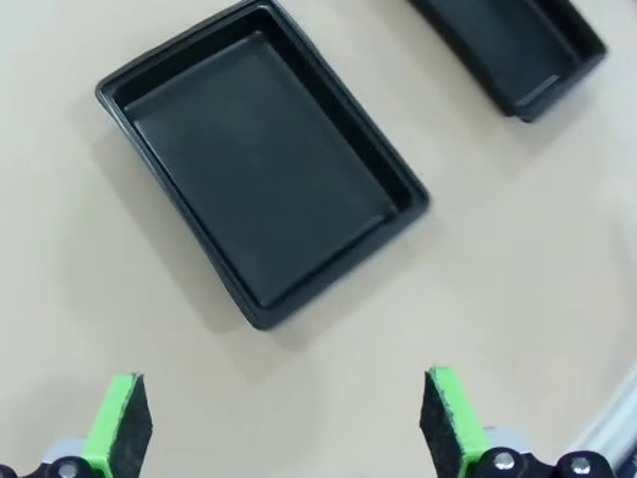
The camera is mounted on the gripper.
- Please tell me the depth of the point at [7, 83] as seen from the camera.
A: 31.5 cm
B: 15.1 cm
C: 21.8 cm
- A
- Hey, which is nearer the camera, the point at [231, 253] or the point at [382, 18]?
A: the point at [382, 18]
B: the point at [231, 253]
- B
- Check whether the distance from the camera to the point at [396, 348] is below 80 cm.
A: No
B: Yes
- B
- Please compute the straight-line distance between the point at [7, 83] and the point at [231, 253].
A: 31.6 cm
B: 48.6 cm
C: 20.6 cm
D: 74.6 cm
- C
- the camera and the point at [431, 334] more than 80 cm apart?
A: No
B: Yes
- A
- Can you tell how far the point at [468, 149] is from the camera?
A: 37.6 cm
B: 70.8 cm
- A
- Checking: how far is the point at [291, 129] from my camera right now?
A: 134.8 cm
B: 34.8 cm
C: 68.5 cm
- B
